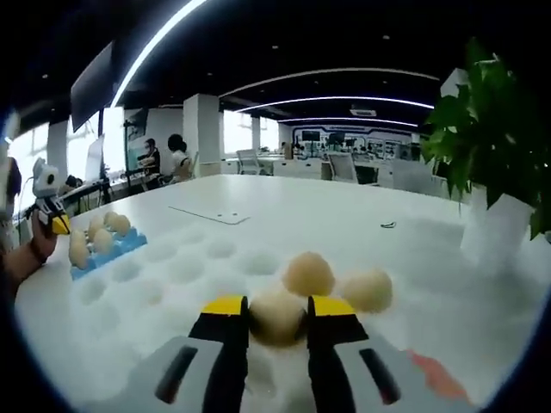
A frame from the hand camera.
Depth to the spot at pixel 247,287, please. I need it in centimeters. That's 14.1 cm.
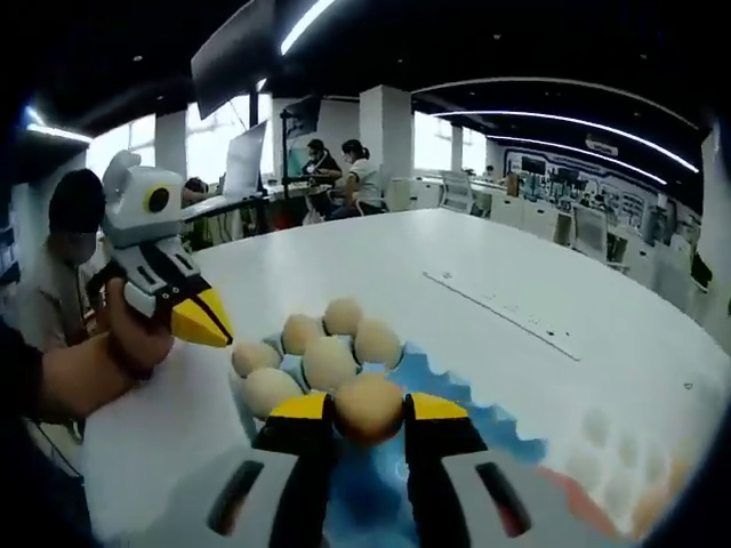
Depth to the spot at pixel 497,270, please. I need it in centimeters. That's 43.0 cm.
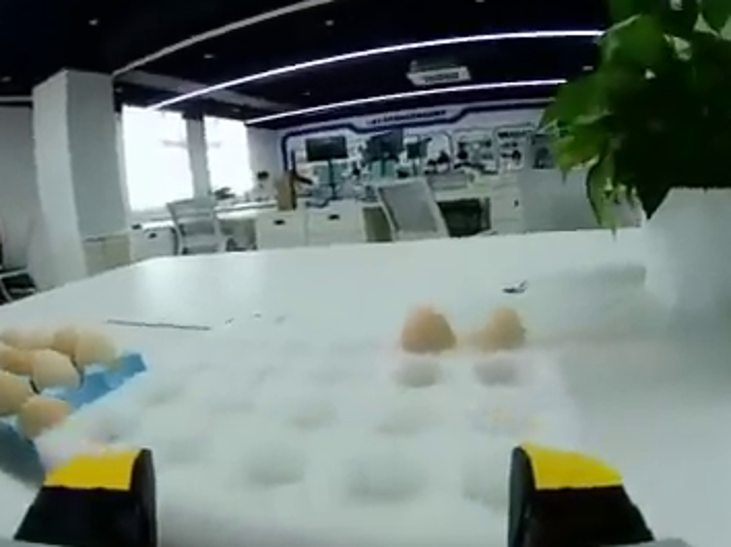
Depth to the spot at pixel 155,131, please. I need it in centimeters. That's 508.2 cm.
